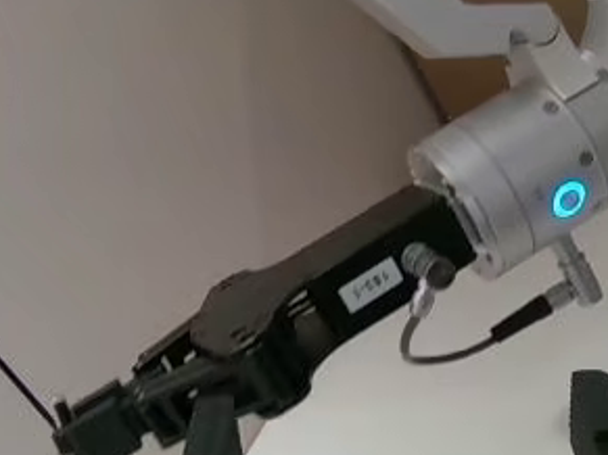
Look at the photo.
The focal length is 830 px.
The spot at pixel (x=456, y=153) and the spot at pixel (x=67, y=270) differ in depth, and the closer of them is the spot at pixel (x=456, y=153).
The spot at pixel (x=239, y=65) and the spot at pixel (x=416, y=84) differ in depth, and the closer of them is the spot at pixel (x=239, y=65).
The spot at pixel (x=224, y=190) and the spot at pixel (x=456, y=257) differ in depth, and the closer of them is the spot at pixel (x=456, y=257).
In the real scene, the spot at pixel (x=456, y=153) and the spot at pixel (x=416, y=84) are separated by 27 inches, point to point.
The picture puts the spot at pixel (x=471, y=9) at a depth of 11 inches.
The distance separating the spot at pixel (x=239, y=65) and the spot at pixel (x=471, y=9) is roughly 18 inches.
